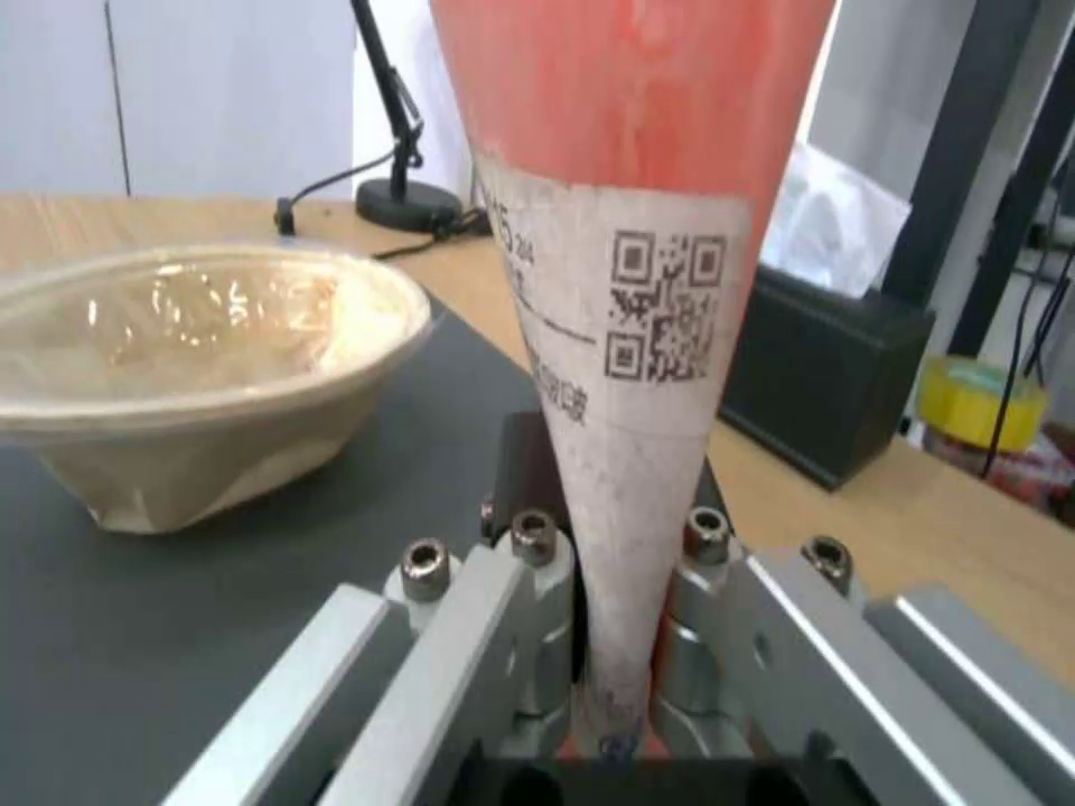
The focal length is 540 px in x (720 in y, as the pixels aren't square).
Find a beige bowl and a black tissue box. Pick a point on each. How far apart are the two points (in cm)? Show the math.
Beige bowl: at (180, 378), depth: about 27.8 cm
Black tissue box: at (823, 371), depth: about 37.0 cm
Gap across the image: about 38.0 cm
Depth gap = 37.0 - 27.8 = 9.2 cm
Distance = sqrt(gap across the image^2 + depth gap^2) = sqrt(38.0^2 + 9.2^2) = 39.1 cm
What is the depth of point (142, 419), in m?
0.19
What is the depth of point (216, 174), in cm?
102.0
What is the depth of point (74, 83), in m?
0.85
